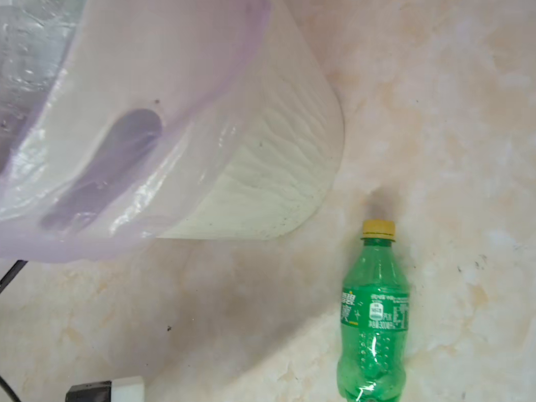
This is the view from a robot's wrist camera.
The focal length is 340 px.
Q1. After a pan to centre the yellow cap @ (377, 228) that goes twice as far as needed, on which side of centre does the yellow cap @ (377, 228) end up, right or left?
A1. left

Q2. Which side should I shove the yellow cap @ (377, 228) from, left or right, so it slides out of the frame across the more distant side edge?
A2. right

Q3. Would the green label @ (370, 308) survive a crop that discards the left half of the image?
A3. yes

